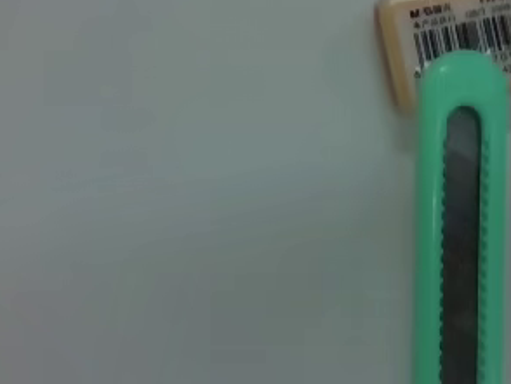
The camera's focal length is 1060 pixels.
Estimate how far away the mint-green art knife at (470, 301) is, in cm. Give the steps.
True size ≈ 1.7 cm
Edges: (416, 300), (502, 302)
Size in pixels = √((502 - 416)² + (302 - 300)²) = 86 px
Depth = focal length · true size / size in pixels = 1060 · 1.7 / 86 = 21.0 cm
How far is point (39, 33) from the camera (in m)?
0.225
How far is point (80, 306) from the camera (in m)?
0.222
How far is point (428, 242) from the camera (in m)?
0.213
